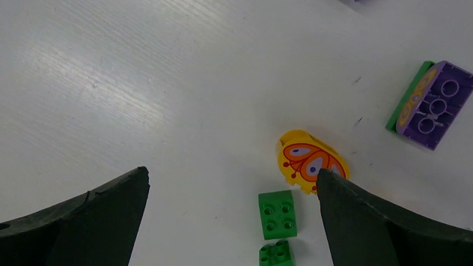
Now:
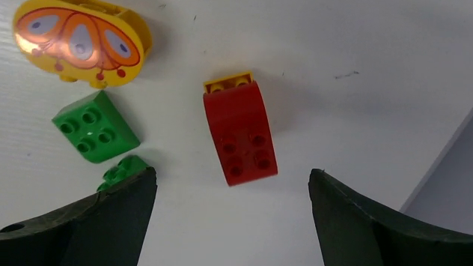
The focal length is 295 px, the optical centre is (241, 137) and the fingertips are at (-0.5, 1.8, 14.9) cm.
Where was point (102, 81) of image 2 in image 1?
[313, 191]
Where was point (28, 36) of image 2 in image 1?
[287, 155]
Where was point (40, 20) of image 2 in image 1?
[299, 149]
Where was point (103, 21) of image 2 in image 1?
[334, 158]
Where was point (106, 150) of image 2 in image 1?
[279, 233]
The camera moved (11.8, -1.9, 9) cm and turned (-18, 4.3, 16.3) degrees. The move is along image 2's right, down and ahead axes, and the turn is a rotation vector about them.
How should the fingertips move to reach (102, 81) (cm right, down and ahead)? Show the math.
In image 1: (313, 191)
Lens distortion: small
With the camera's turn undone = (313, 191) rotated by (18, -4.3, -16.3) degrees = (289, 80)
Disparity in x = 289 - 102 = 187 px
Pixels from centre = 289 - 241 = 48 px
Depth = (focal length * move right - pixels from centre * move ahead) / disparity = (295 * 11.8 - 48 * 9) / 187 = (3481 - 432) / 187 = 3049 / 187 = 16.3 cm
Right of the camera = (x - centre x) * depth / focal length = (102 - 241) * 16.3 / 295 = -7.7 cm
Down from the camera = (y - centre y) * depth / focal length = (81 - 137) * 16.3 / 295 = -3.1 cm
From the fingertips = (right, down, depth) - fingertips = (-7.7, -3.1, 16.3) - (-0.5, 1.8, 14.9) = (-7.2, -4.9, 1.4) cm
Between the fingers? no
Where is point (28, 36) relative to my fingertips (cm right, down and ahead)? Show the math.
In image 1: (287, 155)
Lens distortion: small
With the camera's turn undone = (287, 155) rotated by (18, -4.3, -16.3) degrees = (256, 51)
Disparity in x = 256 - 28 = 228 px
Pixels from centre = 256 - 241 = 15 px
Depth = (focal length * move right - pixels from centre * move ahead) / disparity = (295 * 11.8 - 15 * 9) / 228 = (3481 - 135) / 228 = 3346 / 228 = 14.7 cm
Right of the camera ~ -10.8 cm
Down from the camera ~ -5.1 cm
From the fingertips = (right, down, depth) - fingertips = (-10.8, -5.1, 14.7) - (-0.5, 1.8, 14.9) = (-10.3, -6.9, -0.2) cm
Between the fingers? no
